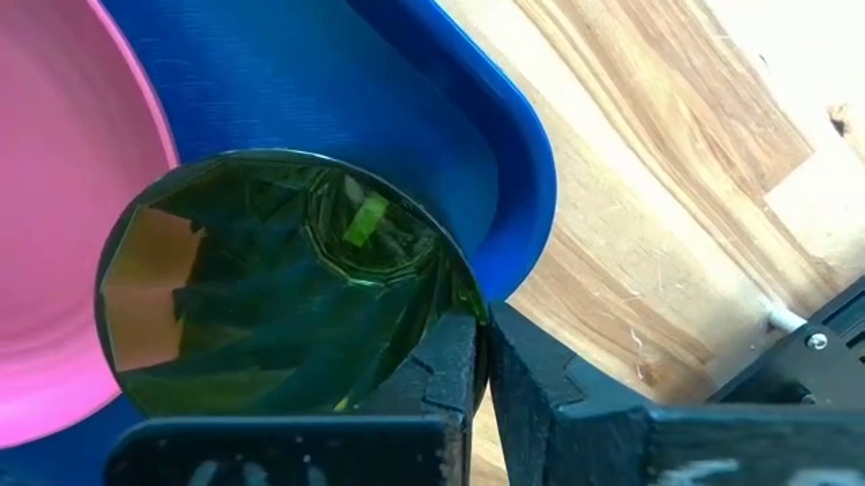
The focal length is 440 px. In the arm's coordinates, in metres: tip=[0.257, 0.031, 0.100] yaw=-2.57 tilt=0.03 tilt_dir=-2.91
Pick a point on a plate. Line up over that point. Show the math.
Plate: pixel (56, 203)
Where the gripper would land: (455, 200)
Gap right in the image ≈ -0.175 m
Gap up in the image ≈ 0.004 m
Image right, in the arm's axes = (cos(yaw), sin(yaw)) = (cos(-2.57), sin(-2.57)) = (-0.841, -0.541)
Image up, in the arm's axes = (-sin(yaw), cos(yaw)) = (0.541, -0.841)
Move = gap right × image right + gap up × image up = -0.175 × (-0.841, -0.541) + 0.004 × (0.541, -0.841) = (0.149, 0.091) m
Goal = tip + move = (0.257, 0.031) + (0.149, 0.091) = (0.406, 0.122) m
Length of the move = √(0.149² + 0.091²) = 0.175 m
Lined up before moving (within 0.02 m)? 0.175 ≥ 0.02, so no
